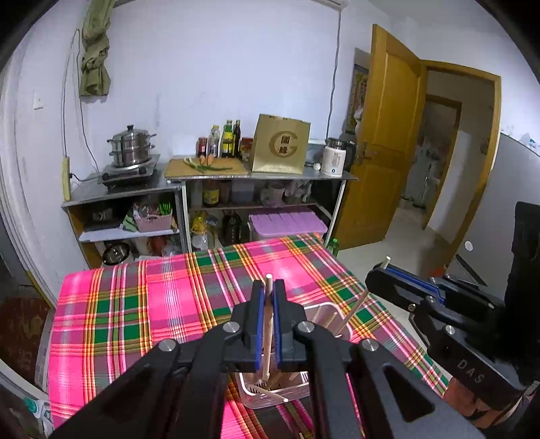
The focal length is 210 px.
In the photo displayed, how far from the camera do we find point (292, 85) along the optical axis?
1238 millimetres

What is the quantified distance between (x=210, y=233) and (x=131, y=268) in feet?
3.40

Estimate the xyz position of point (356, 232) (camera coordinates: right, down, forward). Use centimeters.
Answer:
(79.8, 0.0, 174.2)

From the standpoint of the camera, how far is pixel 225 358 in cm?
6.6

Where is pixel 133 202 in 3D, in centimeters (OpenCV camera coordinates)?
(-78.3, -17.2, 102.7)

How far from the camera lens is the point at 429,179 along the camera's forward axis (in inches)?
119.03

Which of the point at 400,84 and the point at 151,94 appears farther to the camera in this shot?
the point at 400,84

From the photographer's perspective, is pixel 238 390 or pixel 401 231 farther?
pixel 401 231

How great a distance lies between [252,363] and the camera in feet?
0.22

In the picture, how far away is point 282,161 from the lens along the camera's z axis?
110.5 cm

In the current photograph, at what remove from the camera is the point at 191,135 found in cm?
124.2

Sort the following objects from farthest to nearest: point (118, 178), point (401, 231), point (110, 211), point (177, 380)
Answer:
point (401, 231) → point (110, 211) → point (118, 178) → point (177, 380)

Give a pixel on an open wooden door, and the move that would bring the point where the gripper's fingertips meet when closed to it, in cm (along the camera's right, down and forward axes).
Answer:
[388, 135], offset (95.4, -79.2, 116.8)

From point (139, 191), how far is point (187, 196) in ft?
1.04

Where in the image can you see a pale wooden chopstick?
(267,351)

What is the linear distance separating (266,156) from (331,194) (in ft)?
2.20

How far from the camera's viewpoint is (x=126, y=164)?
900 mm

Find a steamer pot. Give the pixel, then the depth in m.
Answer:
(132, 147), 0.872 m

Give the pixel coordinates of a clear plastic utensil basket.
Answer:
(297, 393)

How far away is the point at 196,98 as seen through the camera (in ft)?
3.63

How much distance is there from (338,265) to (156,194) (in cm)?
97.6
